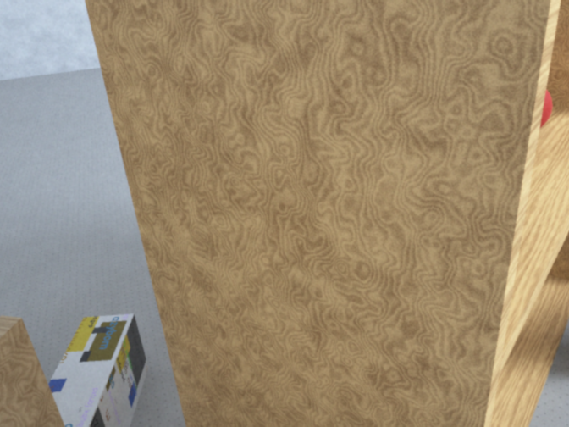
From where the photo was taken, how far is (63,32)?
7.976 ft

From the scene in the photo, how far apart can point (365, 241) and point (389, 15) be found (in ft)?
0.395

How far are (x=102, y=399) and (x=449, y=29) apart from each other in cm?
48.7

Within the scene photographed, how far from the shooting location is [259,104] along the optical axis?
0.292 meters

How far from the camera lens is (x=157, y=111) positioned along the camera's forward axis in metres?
0.350

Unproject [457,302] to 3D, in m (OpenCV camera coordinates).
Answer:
(0.091, 0.047, 0.266)

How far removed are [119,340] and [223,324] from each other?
0.244 m

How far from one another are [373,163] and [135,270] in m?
0.718

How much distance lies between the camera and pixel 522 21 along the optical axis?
0.194m

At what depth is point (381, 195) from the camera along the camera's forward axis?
0.877 ft

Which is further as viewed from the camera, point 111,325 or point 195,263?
point 111,325

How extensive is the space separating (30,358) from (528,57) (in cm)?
32.7

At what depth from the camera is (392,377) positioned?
320mm

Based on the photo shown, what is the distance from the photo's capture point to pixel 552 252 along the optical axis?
1.222ft

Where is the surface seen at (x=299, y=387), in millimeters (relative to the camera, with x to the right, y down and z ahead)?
(11, 131, 386)

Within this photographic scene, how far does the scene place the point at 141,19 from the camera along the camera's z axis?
322mm

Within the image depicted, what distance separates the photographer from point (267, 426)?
0.439 m

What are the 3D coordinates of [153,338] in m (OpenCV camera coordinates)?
(-0.186, 0.178, 0.739)

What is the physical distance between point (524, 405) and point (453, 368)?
1.143ft
